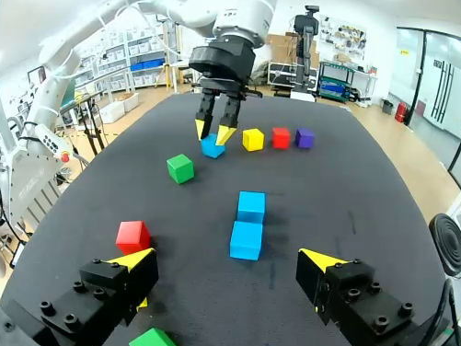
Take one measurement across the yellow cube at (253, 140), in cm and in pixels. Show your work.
Physical size ≈ 4.5 cm
Edges: (253, 128), (253, 151)
Apparent size = 151 - 128 = 23 px
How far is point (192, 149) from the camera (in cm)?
36.4
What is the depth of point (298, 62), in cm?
209.5
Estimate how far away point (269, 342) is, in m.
0.130
